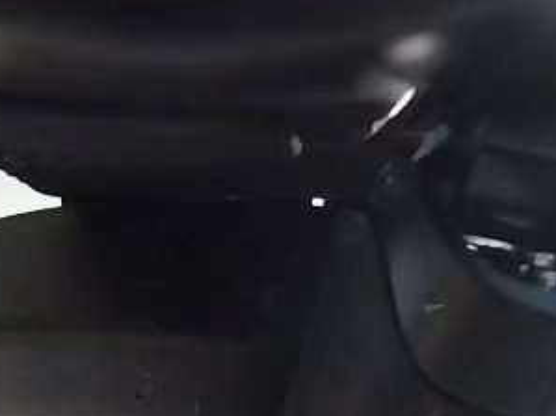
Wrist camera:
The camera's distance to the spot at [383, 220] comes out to 6.8 cm.
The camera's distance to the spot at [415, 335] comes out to 6.3 cm.
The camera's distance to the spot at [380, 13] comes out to 5.3 cm.
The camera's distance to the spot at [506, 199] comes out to 6.4 cm.
